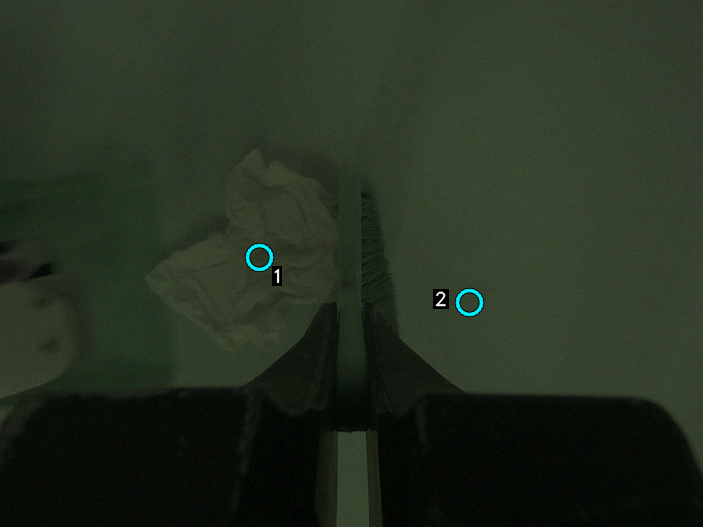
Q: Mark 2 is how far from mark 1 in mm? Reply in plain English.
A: About 141 millimetres, straight-line.
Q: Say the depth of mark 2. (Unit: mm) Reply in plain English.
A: That's 287 millimetres.
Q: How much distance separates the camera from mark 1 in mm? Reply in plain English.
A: Close to 270 millimetres.
